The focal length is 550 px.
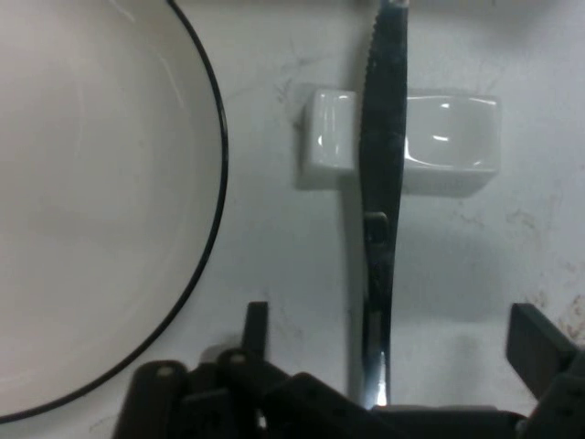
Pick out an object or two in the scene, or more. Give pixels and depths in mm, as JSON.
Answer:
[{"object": "knife", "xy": [384, 183], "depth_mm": 199}, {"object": "plate", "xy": [92, 183], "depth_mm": 207}]

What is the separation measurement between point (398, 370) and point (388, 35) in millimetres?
125

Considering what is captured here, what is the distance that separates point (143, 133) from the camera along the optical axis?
20.9 cm

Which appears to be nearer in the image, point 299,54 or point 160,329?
point 160,329

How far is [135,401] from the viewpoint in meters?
0.11

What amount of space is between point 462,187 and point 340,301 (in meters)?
0.06

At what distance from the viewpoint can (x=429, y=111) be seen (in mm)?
200

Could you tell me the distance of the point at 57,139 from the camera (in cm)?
20.9

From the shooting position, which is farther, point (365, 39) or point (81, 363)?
point (365, 39)

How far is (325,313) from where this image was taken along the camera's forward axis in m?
0.20

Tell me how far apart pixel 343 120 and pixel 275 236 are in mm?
50

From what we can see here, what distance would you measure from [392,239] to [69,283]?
118 millimetres

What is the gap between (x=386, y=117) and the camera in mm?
198

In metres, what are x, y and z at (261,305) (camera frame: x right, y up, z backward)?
(-0.009, -0.026, -0.168)

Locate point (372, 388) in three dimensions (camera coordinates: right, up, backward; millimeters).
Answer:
(28, -60, -198)

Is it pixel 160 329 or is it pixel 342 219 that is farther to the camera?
pixel 342 219

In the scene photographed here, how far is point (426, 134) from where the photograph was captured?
19.9cm

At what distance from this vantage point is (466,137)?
0.20 metres
